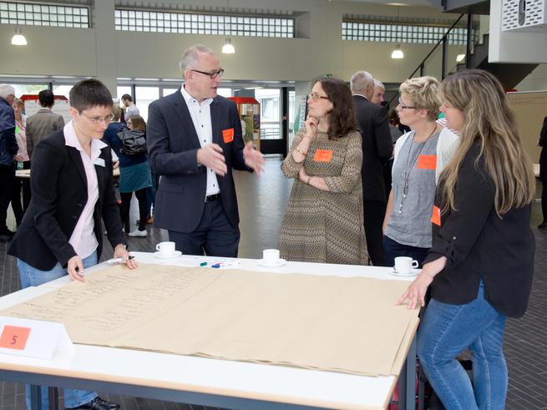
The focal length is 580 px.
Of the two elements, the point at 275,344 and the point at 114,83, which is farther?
the point at 114,83

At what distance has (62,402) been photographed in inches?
118

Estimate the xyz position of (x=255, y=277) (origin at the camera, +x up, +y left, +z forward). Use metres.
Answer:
(-0.27, 0.07, 2.20)

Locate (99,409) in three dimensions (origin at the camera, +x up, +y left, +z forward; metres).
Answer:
(-0.90, 0.76, 2.55)

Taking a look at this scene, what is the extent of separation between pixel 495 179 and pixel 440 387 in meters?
0.75

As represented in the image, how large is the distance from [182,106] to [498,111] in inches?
61.1

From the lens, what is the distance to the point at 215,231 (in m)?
2.96

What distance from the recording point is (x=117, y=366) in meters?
1.42

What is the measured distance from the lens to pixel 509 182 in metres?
1.84

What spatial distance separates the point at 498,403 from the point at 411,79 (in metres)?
1.61

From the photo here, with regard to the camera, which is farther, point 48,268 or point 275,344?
point 48,268

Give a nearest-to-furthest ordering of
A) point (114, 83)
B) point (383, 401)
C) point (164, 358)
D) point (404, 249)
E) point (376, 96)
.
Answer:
point (383, 401) < point (164, 358) < point (404, 249) < point (376, 96) < point (114, 83)

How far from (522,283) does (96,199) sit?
1661 mm

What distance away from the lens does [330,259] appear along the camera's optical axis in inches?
119

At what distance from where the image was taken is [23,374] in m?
1.48

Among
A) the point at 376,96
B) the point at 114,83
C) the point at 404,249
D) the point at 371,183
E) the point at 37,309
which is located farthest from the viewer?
the point at 114,83

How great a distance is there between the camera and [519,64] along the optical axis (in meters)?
10.9

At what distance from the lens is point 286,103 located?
63.8 feet

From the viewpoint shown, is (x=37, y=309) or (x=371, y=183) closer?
(x=37, y=309)

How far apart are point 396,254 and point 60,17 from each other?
14.6 meters

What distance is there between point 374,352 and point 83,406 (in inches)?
61.6

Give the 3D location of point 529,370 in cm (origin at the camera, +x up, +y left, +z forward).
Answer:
(-95, -146, 333)

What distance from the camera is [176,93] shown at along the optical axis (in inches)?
116
